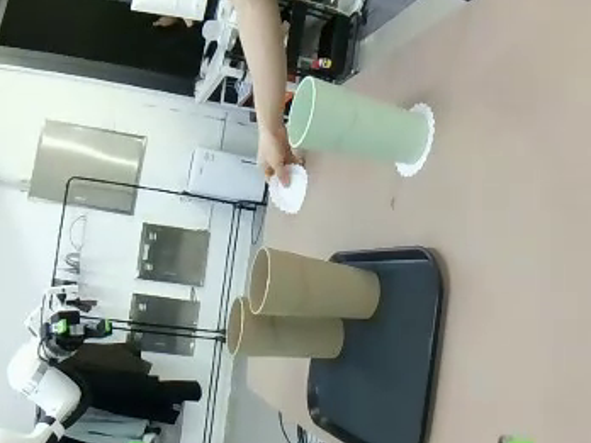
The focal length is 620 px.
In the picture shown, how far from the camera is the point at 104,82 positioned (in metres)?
4.554

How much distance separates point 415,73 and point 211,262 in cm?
399.1

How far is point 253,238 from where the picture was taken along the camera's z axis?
15.737 feet

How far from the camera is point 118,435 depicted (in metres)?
4.096

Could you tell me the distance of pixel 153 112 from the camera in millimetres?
4652

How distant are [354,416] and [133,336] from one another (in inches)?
154.22

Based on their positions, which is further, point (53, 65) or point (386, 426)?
point (53, 65)

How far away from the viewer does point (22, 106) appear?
4.340m

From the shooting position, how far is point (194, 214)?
466.9cm

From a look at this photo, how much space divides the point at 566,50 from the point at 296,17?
3010mm

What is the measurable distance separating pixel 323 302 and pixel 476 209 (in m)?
0.237

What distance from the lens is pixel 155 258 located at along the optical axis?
4.544 metres

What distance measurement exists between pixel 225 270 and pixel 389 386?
404.1cm

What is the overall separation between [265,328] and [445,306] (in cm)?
27.0

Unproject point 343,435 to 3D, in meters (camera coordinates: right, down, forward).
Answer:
(0.067, 0.293, 0.800)

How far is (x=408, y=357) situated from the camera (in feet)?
2.280

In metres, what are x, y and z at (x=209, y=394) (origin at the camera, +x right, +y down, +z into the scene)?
(-0.671, 1.340, 4.570)

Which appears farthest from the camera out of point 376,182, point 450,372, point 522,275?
point 376,182

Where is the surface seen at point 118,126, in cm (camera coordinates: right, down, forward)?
(-136.6, -75.3, 455.1)

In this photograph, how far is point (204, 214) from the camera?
4.692 meters

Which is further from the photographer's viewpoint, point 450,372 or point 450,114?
point 450,114

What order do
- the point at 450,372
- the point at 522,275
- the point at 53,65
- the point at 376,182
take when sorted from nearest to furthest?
1. the point at 522,275
2. the point at 450,372
3. the point at 376,182
4. the point at 53,65
